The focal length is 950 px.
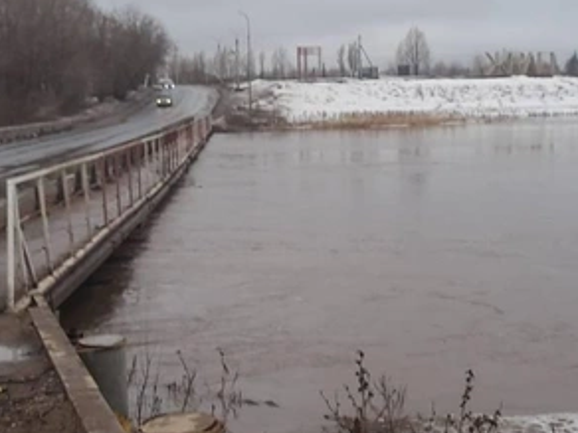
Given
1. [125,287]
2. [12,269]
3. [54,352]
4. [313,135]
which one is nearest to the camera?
[54,352]

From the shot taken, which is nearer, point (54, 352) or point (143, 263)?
point (54, 352)

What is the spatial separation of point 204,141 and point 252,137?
8215mm

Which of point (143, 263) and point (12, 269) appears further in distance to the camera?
point (143, 263)

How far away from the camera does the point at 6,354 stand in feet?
25.5

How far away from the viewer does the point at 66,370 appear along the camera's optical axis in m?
7.00

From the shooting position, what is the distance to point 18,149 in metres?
40.1

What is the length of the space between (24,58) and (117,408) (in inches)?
2352

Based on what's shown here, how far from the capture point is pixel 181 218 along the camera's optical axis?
2285 cm

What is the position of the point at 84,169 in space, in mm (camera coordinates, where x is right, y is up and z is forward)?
(-3504, 817, 16249)

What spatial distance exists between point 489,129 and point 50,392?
5749 centimetres

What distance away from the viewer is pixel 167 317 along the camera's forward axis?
12.7 metres

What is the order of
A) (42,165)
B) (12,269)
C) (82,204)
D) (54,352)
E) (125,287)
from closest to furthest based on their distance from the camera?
(54,352), (12,269), (125,287), (82,204), (42,165)

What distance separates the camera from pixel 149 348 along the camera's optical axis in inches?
433

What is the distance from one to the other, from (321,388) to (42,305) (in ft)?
9.56

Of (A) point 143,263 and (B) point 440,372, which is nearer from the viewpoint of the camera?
(B) point 440,372

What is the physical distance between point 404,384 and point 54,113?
6017 centimetres

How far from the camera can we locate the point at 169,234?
2025 cm

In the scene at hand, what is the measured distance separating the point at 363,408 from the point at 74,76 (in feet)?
217

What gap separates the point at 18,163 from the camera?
1214 inches

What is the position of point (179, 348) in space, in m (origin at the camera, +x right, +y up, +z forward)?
(-1.26, -1.53, 10.98)

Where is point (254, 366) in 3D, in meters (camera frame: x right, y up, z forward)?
(-0.37, -1.60, 10.14)

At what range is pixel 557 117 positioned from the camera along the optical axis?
251ft
